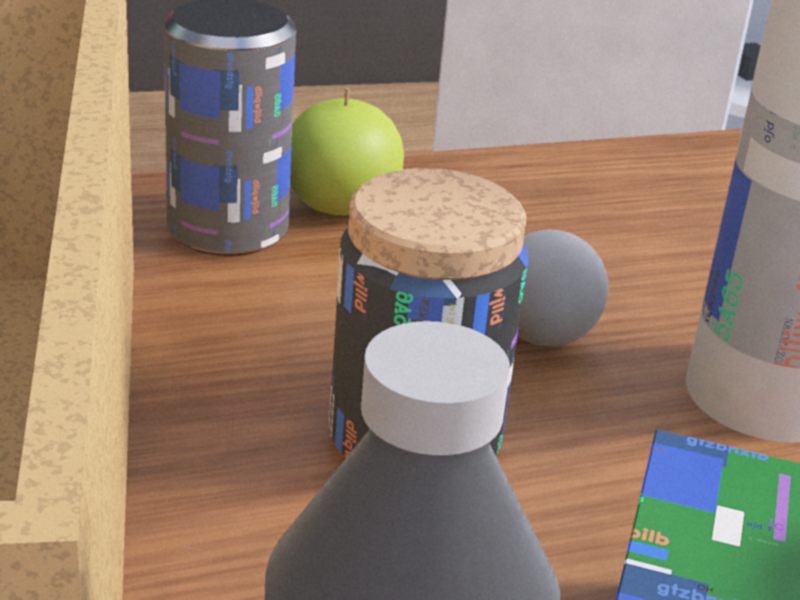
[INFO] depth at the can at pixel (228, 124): 26.5 inches.
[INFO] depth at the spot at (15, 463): 21.8 inches.
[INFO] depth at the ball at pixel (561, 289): 24.8 inches.
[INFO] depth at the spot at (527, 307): 25.0 inches.
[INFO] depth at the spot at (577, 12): 70.5 inches.
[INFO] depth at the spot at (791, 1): 21.1 inches.
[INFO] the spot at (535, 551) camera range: 11.9 inches.
